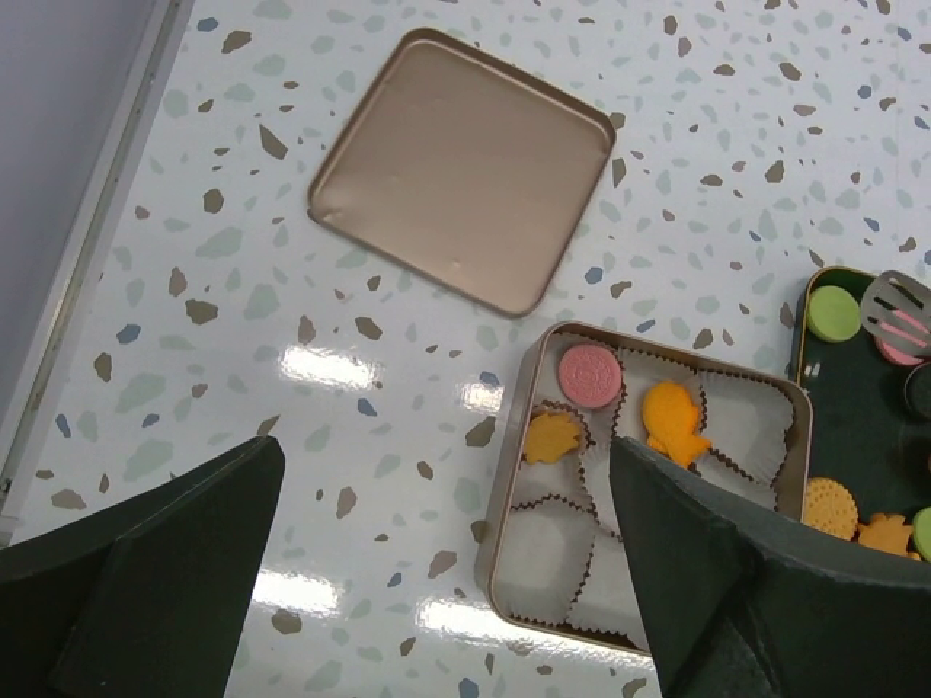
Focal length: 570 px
### Please identify whether the dark tray near <870, 447> or the lid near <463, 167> is farther from the gripper's fingertips.
A: the dark tray B: the lid
A: the dark tray

### For the gripper to distance itself from the pink cookie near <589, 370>, does it need to move left or right?
A: left B: right
A: left

### For the lid to reach the pink cookie, which vertical direction in the image does it need to move?
A: up B: down
B: down

### If the camera-carrying gripper advances 10 centimetres, do the fingertips stop short of the point even with the pink cookie?
A: No B: Yes
B: Yes

